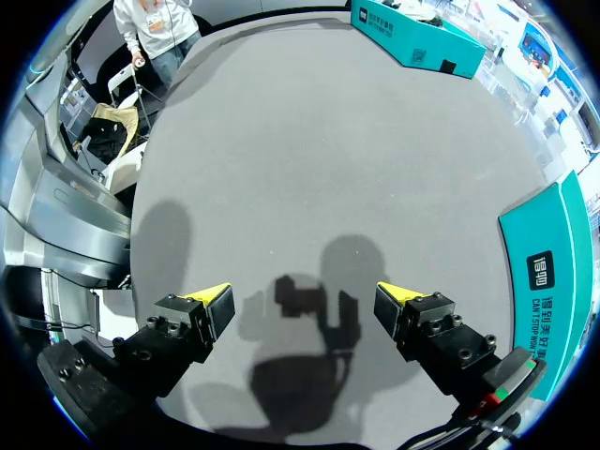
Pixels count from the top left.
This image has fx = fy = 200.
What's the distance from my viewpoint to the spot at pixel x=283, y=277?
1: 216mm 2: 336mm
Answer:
1
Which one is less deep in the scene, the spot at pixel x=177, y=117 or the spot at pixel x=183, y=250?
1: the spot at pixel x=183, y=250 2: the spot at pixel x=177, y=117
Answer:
1
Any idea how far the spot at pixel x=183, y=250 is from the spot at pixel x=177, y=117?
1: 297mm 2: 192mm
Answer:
1
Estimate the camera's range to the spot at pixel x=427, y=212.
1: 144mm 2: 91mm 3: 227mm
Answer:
3
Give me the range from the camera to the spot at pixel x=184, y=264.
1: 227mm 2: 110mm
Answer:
1
